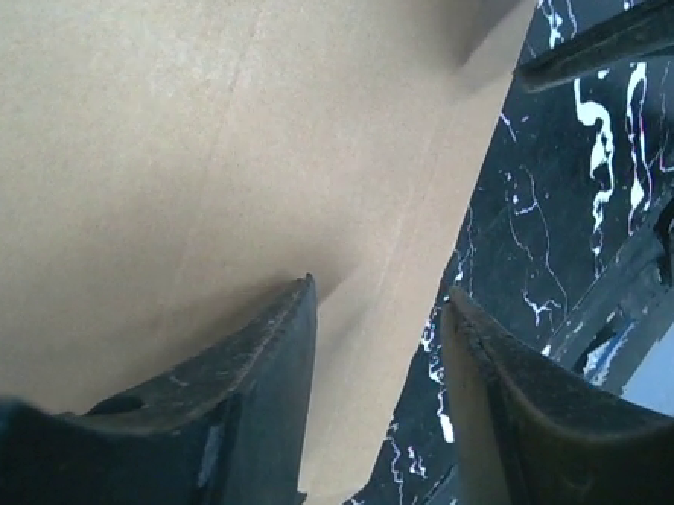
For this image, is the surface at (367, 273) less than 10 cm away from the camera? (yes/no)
No
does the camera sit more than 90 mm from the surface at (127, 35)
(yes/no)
Yes
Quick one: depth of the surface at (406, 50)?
I'd say 15.6 cm.
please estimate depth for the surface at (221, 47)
Looks like 12.5 cm.
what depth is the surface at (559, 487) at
Approximately 5.2 cm.
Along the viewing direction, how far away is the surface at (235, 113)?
Around 13.2 cm.
